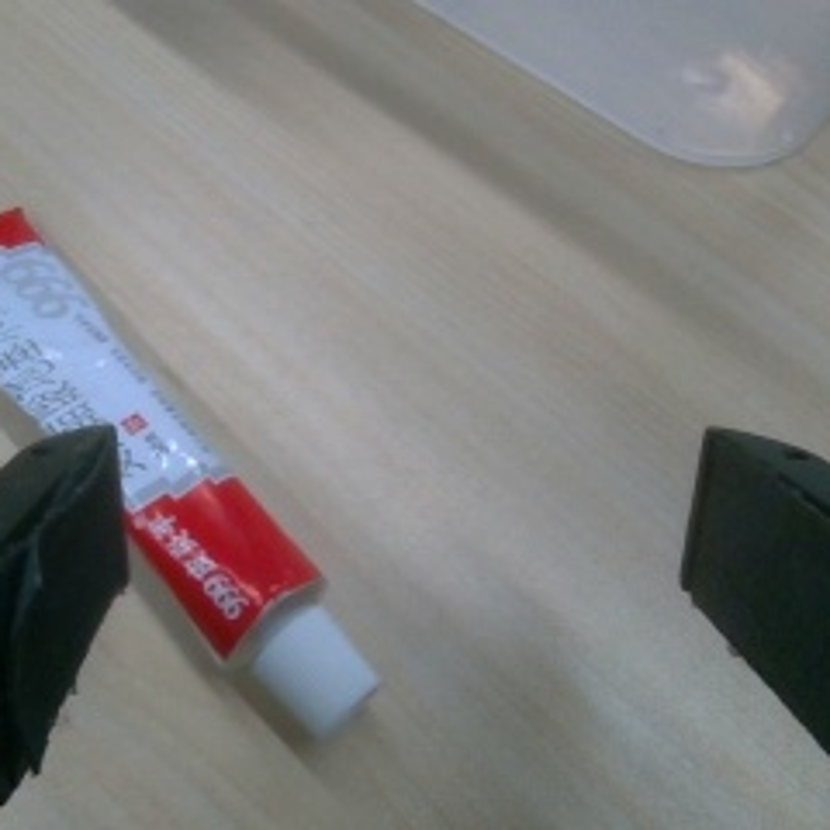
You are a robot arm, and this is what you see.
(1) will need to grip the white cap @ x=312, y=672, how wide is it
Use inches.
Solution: roughly 0.7 inches
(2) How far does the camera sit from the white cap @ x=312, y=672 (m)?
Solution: roughly 0.113 metres
